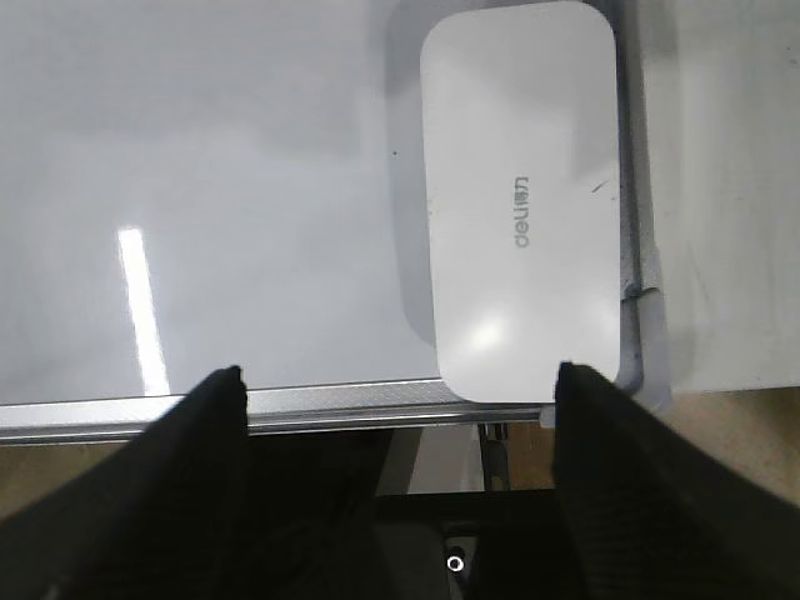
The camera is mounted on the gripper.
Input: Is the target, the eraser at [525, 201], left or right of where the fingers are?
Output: Right
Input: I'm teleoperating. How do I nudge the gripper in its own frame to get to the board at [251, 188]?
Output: Left: 5.8 centimetres; up: 0.1 centimetres; forward: 15.1 centimetres
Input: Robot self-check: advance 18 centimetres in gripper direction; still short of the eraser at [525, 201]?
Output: No
